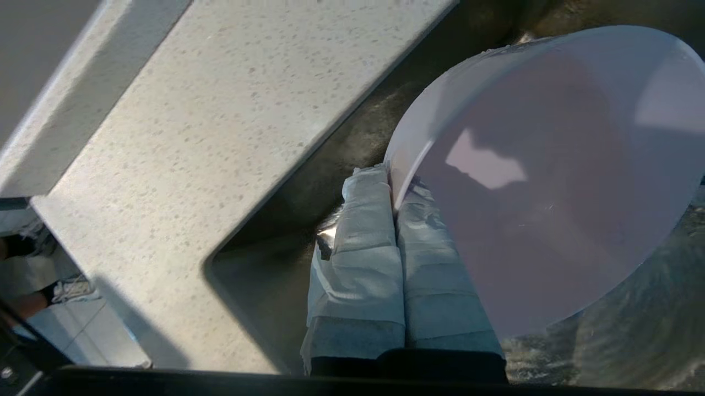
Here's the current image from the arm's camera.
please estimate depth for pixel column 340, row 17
It's roughly 27.1 centimeters from the lens.

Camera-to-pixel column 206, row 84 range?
Its depth is about 29.3 centimeters.

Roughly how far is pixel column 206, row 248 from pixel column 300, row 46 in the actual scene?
Looks like 18.2 centimeters.

